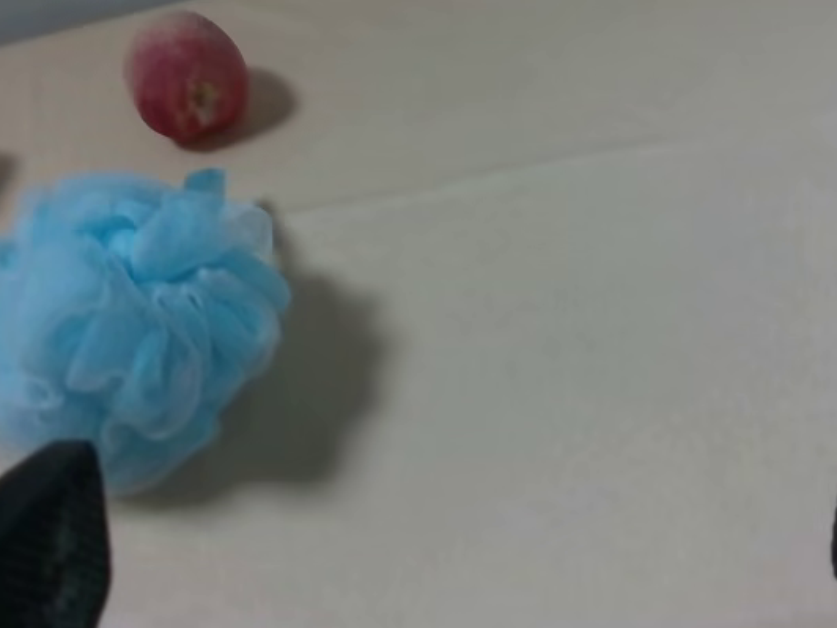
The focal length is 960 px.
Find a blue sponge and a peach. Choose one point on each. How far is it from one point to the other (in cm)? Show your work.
Blue sponge: at (115, 321), depth: about 36.2 cm
Peach: at (186, 70), depth: about 53.1 cm
Gap across the image: about 12.8 cm
Depth gap = 53.1 - 36.2 = 16.9 cm
Straight-line distance = sqrt(gap across the image^2 + depth gap^2) = sqrt(12.8^2 + 16.9^2) = 21.2 cm
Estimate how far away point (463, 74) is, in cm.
58.4
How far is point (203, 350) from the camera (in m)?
0.389
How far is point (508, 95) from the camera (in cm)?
56.7
